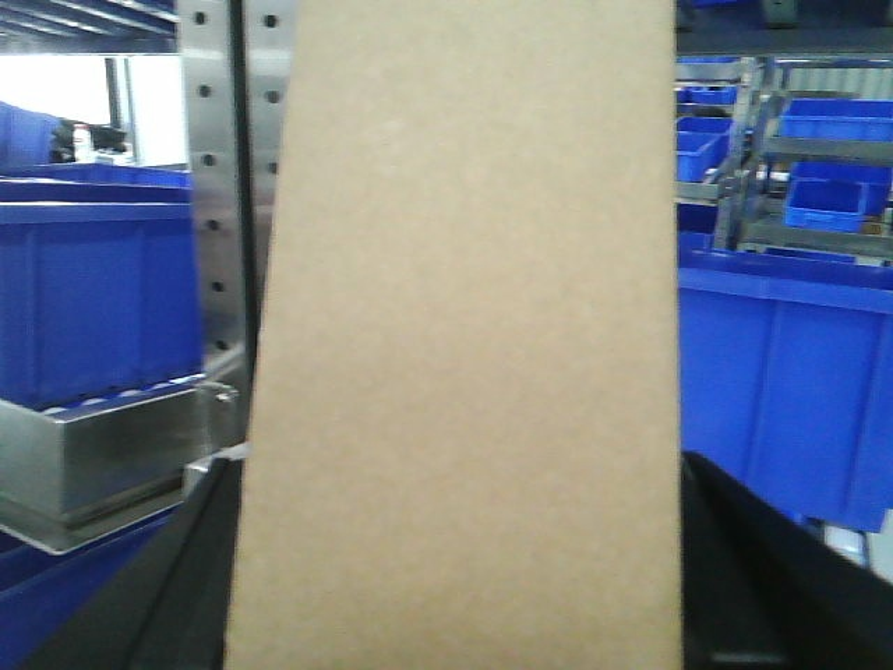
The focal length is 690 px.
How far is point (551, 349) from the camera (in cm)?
7.8
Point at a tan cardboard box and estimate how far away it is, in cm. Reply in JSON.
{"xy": [468, 337], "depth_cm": 7.8}
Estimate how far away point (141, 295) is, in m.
0.64
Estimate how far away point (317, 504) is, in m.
0.08
